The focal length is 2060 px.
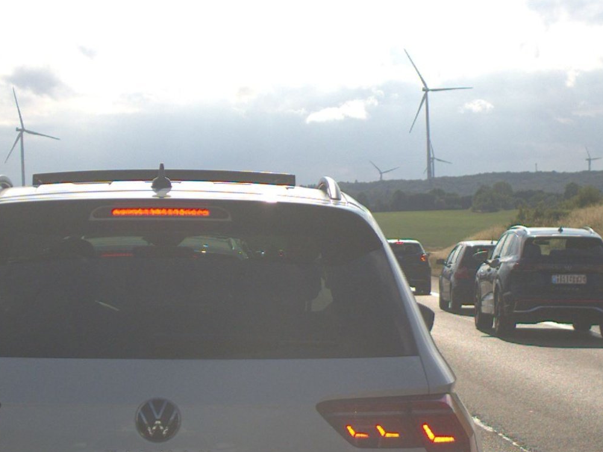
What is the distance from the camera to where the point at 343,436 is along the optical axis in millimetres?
5091

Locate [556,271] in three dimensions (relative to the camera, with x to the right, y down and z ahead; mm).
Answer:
(3690, 653, 30075)

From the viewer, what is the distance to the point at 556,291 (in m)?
30.1

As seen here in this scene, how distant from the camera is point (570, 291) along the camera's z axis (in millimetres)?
30034

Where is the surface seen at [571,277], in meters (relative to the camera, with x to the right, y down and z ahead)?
(3.92, 0.75, 30.25)

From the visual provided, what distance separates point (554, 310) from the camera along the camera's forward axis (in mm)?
29965

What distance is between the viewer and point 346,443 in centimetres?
516

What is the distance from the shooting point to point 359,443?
5.08m

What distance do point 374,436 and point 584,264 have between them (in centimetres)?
2536

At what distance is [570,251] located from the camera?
98.9 feet

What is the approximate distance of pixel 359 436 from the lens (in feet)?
16.8

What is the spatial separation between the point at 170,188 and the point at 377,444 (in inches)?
66.2

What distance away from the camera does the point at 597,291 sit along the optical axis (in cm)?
3006

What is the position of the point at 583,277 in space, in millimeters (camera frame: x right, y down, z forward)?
(4080, 748, 30175)
